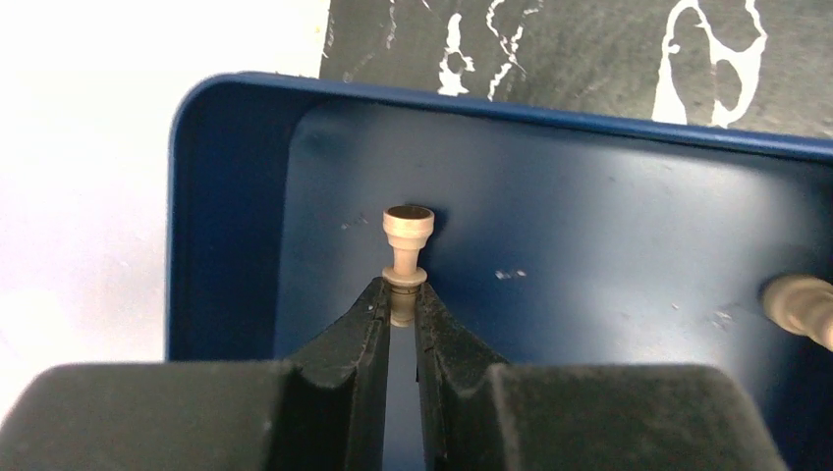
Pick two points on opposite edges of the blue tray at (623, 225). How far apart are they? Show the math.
Actual size ≈ 16.7 cm
Edge pixels: (170, 227), (758, 297)
Size in the image = √((758 − 170)² + (297 − 227)²) = 592 px
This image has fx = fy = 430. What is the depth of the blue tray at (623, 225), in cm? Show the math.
Distance from the camera = focal length × actual size / size in the image = 430 × 16.7 / 592 = 12.1 cm
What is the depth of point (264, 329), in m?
0.172
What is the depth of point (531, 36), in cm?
13.1
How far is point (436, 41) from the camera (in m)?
0.140
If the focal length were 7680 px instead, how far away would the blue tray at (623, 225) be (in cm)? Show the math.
Distance from the camera = focal length × actual size / size in the image = 7680 × 16.7 / 592 = 216.6 cm
